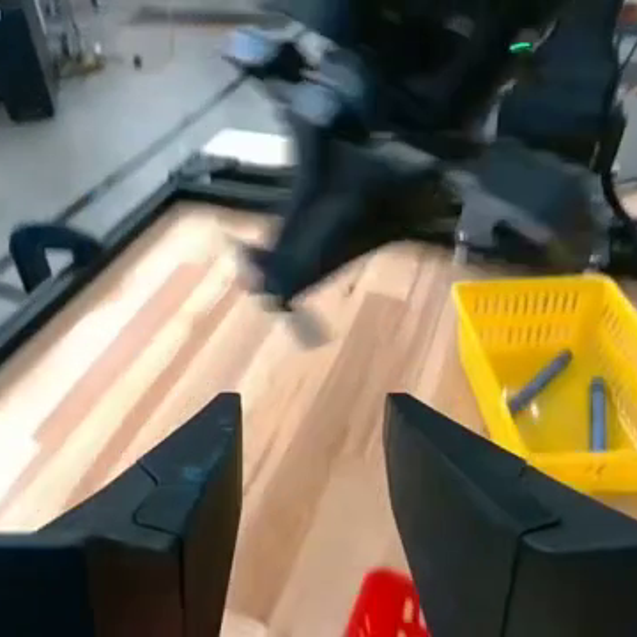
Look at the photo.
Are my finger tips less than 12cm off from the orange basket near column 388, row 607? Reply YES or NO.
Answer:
NO
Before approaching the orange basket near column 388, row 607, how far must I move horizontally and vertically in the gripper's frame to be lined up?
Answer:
4.4cm right, 15.5cm down
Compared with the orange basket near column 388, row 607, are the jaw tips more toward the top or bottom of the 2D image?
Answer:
top
